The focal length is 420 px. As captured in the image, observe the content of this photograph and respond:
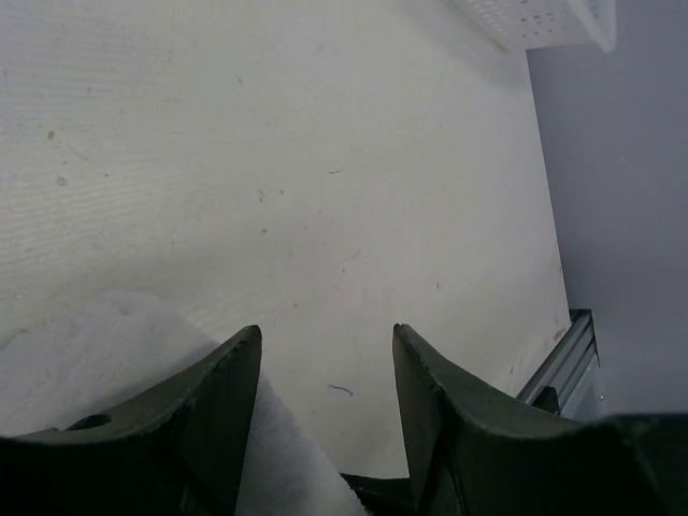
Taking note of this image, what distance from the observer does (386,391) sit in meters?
0.306

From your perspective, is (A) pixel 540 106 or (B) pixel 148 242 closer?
(B) pixel 148 242

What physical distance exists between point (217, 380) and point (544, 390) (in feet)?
1.635

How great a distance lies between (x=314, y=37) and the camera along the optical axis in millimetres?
276

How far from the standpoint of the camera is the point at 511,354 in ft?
1.494

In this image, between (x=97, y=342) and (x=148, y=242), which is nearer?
(x=97, y=342)

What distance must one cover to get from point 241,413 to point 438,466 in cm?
6.0

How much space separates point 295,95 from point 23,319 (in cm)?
18.6

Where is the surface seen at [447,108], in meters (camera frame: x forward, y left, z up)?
(0.390, -0.090, 0.143)

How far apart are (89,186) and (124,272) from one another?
3.9 centimetres

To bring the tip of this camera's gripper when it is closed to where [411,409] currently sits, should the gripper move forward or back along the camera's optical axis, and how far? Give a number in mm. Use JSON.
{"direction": "back", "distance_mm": 36}

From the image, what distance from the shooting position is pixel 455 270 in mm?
383

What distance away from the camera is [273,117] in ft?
0.815

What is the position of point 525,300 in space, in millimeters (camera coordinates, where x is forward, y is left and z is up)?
(489, -204, -46)

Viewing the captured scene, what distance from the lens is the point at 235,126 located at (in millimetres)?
230

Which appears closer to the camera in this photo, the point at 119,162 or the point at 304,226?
the point at 119,162

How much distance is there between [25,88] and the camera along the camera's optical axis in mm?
164

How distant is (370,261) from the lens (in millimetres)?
302

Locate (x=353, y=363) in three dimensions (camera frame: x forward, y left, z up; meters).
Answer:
(0.283, -0.001, -0.069)

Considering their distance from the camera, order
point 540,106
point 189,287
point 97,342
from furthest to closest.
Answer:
1. point 540,106
2. point 189,287
3. point 97,342

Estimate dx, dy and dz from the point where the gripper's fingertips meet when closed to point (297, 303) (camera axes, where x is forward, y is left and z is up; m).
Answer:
(0.105, 0.024, -0.001)

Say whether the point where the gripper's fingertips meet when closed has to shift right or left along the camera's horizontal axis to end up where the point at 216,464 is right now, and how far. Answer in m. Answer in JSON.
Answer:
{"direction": "left", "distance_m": 0.022}

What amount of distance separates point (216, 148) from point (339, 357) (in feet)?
0.485

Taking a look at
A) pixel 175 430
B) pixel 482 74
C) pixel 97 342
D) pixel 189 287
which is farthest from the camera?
pixel 482 74

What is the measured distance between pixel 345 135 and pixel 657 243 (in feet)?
1.636

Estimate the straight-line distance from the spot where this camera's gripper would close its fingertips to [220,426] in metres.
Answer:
0.057

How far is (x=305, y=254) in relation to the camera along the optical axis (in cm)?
26.0
